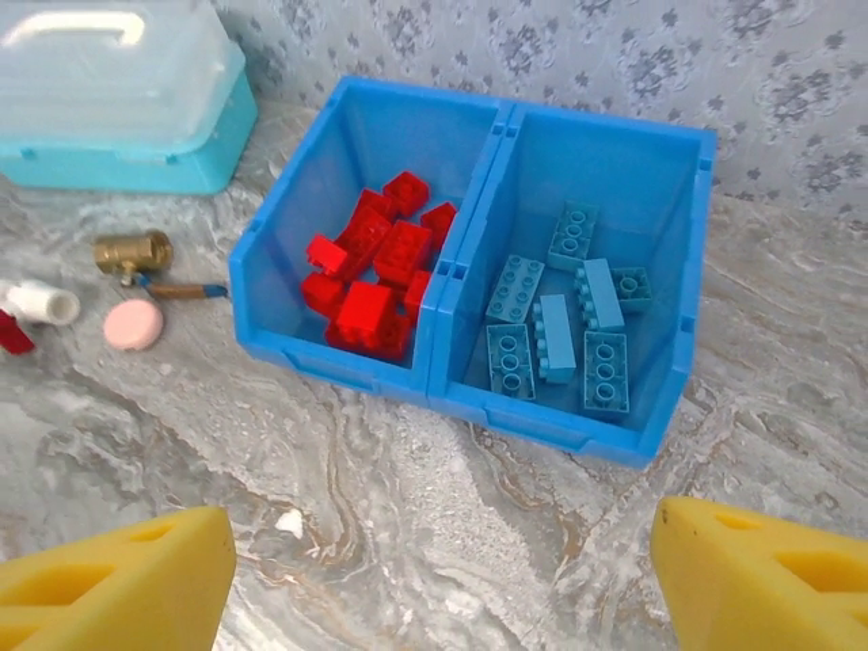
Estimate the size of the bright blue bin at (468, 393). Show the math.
True span ≈ 30.6 cm
Edge pixels: (241, 233), (699, 303)
Span in pixels = √((699 - 241)² + (303 - 233)²) = 463 px
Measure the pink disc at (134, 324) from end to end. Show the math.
True span ≈ 5.0 cm
Edge pixels: (103, 324), (163, 324)
Span in pixels = 163 - 103 = 60 px
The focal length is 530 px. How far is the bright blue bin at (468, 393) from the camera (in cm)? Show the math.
Distance = focal length · true span / span in pixels = 530 · 30.6 / 463 = 35.0 cm
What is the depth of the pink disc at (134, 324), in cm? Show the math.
Distance = focal length · true span / span in pixels = 530 · 5.0 / 60 = 44.2 cm
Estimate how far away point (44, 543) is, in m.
0.39
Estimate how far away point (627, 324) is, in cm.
43.2
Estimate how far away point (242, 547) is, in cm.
37.6
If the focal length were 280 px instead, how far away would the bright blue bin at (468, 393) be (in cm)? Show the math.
Distance = focal length · true span / span in pixels = 280 · 30.6 / 463 = 18.5 cm
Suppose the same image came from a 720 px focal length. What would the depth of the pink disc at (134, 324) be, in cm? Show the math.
Distance = focal length · true span / span in pixels = 720 · 5.0 / 60 = 60.0 cm
